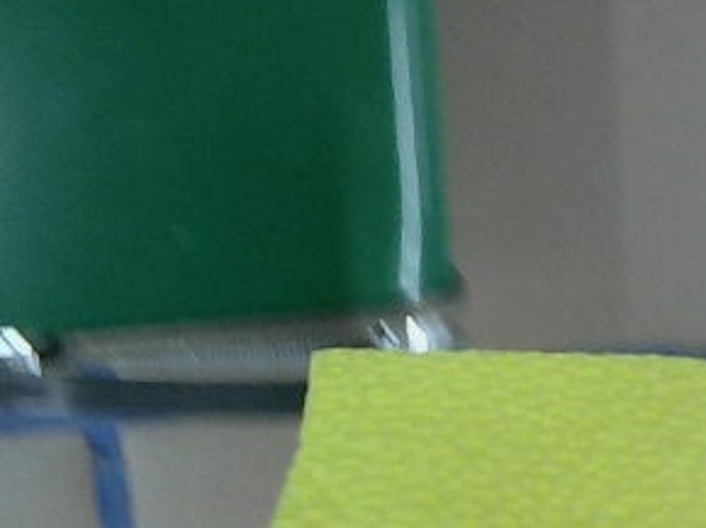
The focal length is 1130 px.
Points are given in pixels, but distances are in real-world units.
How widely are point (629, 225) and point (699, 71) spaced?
45 mm

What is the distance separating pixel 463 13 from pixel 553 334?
0.302 ft

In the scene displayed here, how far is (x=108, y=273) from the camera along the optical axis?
0.23 m

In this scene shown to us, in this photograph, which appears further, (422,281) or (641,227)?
(641,227)

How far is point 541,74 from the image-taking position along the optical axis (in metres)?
0.29

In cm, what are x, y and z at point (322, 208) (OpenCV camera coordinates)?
(-0.6, -1.1, 23.0)

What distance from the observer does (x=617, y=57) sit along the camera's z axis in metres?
0.28

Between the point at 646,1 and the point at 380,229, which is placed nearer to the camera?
the point at 380,229

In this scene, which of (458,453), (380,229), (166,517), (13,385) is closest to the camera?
(458,453)

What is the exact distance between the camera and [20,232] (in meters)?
0.23

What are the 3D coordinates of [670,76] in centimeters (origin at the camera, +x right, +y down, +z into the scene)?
(8.3, -4.9, 28.6)

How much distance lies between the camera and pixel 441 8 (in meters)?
0.28

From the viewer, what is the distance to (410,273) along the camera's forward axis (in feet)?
0.76

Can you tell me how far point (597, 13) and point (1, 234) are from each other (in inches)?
6.04

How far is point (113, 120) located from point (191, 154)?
17 millimetres

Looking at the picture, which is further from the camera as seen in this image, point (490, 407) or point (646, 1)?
point (646, 1)

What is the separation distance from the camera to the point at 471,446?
0.14m

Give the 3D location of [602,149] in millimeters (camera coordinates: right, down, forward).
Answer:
(66, -30, 293)

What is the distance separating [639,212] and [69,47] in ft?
0.51

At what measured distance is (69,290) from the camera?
0.24 metres

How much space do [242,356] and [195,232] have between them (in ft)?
0.11

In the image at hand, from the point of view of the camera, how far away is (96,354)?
258 mm

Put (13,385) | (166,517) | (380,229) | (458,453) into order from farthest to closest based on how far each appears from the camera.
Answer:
(166,517)
(13,385)
(380,229)
(458,453)
